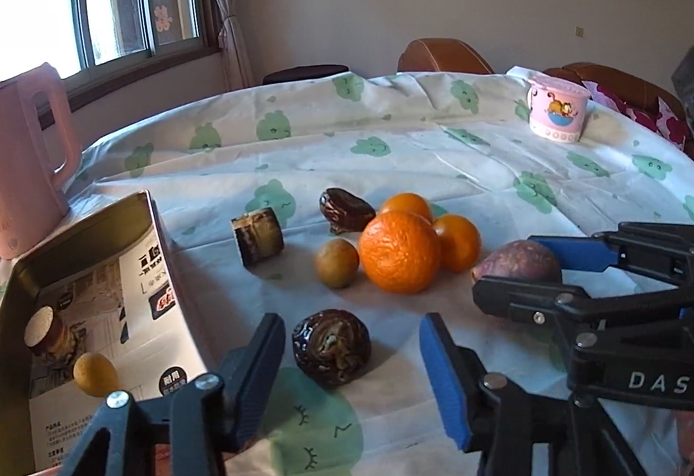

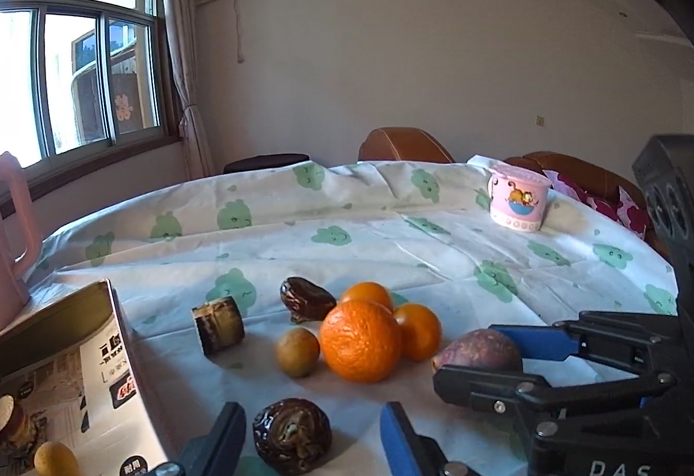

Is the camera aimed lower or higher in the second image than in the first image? higher
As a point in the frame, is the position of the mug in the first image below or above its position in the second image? above
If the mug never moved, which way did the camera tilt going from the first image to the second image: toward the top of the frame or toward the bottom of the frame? toward the top of the frame
